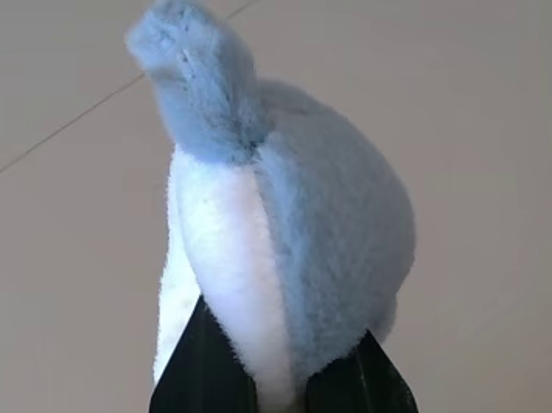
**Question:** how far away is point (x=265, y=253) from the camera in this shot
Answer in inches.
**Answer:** around 3.5 in

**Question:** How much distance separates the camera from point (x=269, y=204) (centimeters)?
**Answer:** around 9.0 cm

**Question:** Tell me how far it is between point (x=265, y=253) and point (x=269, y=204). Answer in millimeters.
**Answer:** around 7 mm

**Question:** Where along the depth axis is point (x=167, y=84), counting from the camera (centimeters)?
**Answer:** around 9.2 cm

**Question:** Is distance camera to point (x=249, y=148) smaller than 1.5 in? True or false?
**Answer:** false

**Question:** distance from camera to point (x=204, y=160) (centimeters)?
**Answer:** around 9.3 cm

